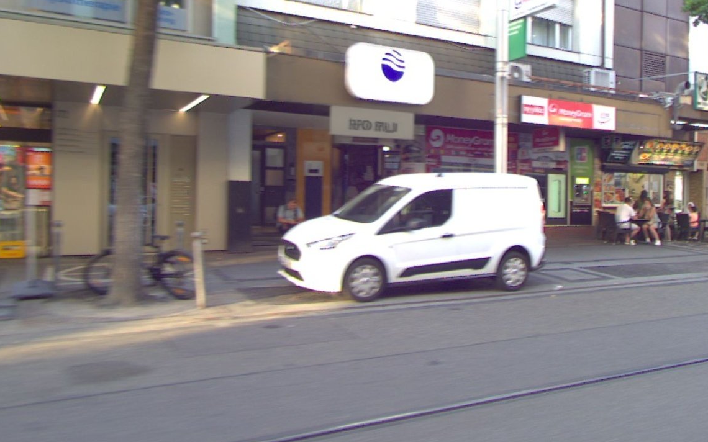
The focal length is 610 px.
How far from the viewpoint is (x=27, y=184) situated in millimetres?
11741

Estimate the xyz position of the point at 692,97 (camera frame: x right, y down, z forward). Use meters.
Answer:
(9.25, -3.25, 15.95)

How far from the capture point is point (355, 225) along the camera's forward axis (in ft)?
28.8

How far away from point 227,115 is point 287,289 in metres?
5.41

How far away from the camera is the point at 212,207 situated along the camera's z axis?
12.9 m

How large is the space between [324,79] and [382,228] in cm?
370

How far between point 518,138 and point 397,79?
6.02m

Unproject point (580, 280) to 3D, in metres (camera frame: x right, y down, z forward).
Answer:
(3.94, 1.00, 10.40)

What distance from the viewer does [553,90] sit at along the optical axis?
13.7 metres

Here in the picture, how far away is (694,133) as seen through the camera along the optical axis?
19.7 meters

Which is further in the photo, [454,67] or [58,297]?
[454,67]

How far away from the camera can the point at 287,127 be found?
1654 centimetres

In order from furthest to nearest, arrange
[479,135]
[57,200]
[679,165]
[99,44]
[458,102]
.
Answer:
1. [679,165]
2. [479,135]
3. [458,102]
4. [57,200]
5. [99,44]

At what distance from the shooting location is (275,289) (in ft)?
29.6

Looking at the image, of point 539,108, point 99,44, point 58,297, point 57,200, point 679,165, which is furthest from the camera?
point 679,165

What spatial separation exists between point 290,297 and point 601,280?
5.57 meters

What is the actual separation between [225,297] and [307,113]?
696cm

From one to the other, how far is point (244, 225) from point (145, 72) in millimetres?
5249

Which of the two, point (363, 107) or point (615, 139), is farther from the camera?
point (615, 139)

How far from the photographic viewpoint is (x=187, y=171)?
12883mm

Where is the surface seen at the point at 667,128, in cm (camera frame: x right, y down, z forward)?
(1023, -288, 1916)

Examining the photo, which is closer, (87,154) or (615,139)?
(87,154)

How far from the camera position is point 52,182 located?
1165cm
